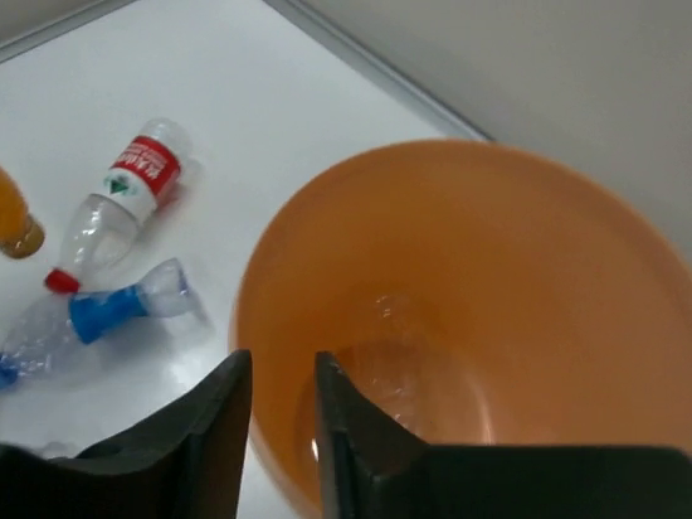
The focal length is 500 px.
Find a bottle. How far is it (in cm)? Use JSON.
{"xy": [106, 226], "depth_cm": 49.7}
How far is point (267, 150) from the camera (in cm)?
60.7
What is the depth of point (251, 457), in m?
0.440
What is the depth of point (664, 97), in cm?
43.8
